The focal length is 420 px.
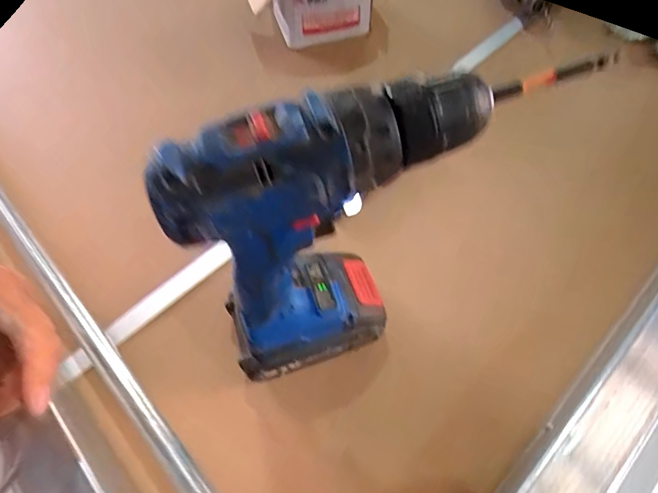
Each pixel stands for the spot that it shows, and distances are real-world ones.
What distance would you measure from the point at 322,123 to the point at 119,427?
29.2 cm

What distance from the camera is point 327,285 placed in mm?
320

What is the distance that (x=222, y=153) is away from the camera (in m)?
0.18

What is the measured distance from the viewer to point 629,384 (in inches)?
10.52

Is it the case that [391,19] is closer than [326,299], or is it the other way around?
[326,299]

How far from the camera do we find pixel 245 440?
12.57 inches

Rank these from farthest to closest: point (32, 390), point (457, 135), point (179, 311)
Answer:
point (179, 311) → point (32, 390) → point (457, 135)

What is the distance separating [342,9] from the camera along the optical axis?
0.56 meters

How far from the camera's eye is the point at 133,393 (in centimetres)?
30.7

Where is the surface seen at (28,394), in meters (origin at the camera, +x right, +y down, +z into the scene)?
(-0.163, 0.080, 0.229)

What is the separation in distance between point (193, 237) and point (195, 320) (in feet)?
0.68

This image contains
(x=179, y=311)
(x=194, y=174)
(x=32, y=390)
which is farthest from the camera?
(x=179, y=311)

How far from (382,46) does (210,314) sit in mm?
425

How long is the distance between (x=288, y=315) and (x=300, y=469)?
11.3cm

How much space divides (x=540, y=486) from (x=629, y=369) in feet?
0.32

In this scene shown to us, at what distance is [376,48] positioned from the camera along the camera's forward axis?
1.885 feet

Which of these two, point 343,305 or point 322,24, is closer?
point 343,305

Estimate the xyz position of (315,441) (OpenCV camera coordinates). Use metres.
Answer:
(-0.010, 0.146, 0.317)

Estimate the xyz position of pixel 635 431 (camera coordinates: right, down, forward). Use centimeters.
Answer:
(18.5, 11.1, 25.5)

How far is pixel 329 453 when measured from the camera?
12.26 inches

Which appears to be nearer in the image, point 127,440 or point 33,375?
point 33,375

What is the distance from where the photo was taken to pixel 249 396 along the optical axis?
0.34m

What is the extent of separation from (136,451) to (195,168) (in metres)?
0.25
